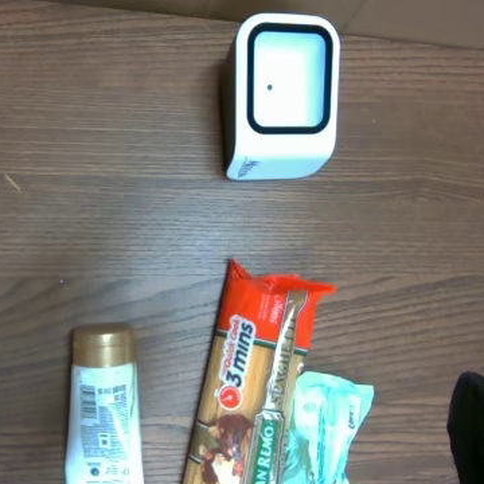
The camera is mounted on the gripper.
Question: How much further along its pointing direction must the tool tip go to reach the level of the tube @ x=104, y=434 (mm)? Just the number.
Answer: 162

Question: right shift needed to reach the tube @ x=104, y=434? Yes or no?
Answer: no

